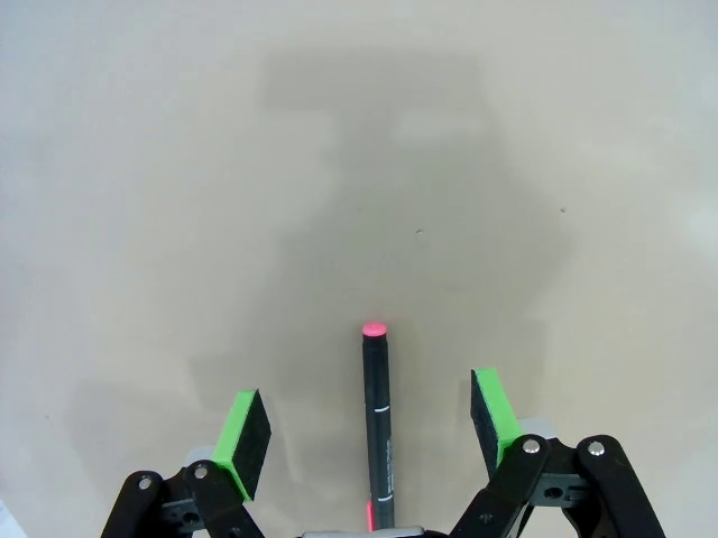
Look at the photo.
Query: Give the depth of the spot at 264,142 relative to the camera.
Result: about 0.139 meters
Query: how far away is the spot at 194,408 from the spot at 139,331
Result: about 0.044 meters
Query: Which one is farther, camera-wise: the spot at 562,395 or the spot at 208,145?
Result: the spot at 562,395
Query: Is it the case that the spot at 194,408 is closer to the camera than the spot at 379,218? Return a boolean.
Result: false
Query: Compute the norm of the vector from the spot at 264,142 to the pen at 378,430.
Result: about 0.122 meters
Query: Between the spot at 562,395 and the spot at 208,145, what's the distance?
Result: about 0.183 meters
